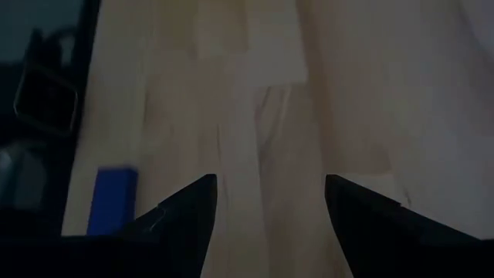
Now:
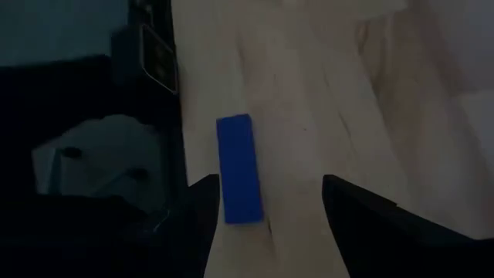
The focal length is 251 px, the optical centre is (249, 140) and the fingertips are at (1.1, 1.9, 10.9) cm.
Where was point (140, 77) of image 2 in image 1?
[10, 118]
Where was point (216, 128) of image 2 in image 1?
[95, 180]
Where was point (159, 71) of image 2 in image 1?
[46, 110]
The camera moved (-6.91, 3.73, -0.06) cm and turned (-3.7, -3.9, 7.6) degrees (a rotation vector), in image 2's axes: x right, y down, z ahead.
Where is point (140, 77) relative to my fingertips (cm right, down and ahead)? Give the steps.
Same point in image 1: (10, 118)
Lens distortion: small
Corrected for the turn = (10, 118) rotated by (3.7, 3.9, -7.6) degrees = (38, 132)
Disparity in x = 38 - 140 = -102 px
Pixels from centre = 38 - 249 = -211 px
Depth = (focal length * move right - pixels from centre * move ahead) / disparity = (251 * (-6.91) - (-211) * (-0.06)) / (-102) = (-1734.41 - 12.66) / (-102) = -1747.07 / (-102) = 17.1 cm
Right of the camera = (x - centre x) * depth / focal length = (140 - 249) * 17.1 / 251 = -7.4 cm
Down from the camera = (y - centre y) * depth / focal length = (77 - 140) * 17.1 / 251 = -4.3 cm
Offset = (right, down, depth) - fingertips = (-7.4, -4.3, 17.1) - (1.1, 1.9, 10.9) = (-8.5, -6.2, 6.2) cm
If I closed now, would that point be between the fingertips? no
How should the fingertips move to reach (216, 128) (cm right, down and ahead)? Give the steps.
Same point in image 1: (95, 180)
Lens distortion: small
Corrected for the turn = (95, 180) rotated by (3.7, 3.9, -7.6) degrees = (124, 180)
Disparity in x = 124 - 216 = -92 px
Pixels from centre = 124 - 249 = -125 px
Depth = (focal length * move right - pixels from centre * move ahead) / disparity = (251 * (-6.91) - (-125) * (-0.06)) / (-92) = (-1734.41 - 7.5) / (-92) = -1741.91 / (-92) = 18.9 cm
Right of the camera = (x - centre x) * depth / focal length = (216 - 249) * 18.9 / 251 = -2.5 cm
Down from the camera = (y - centre y) * depth / focal length = (128 - 140) * 18.9 / 251 = -0.9 cm
Offset = (right, down, depth) - fingertips = (-2.5, -0.9, 18.9) - (1.1, 1.9, 10.9) = (-3.6, -2.8, 8.0) cm
If I closed now, would that point be between the fingertips? no
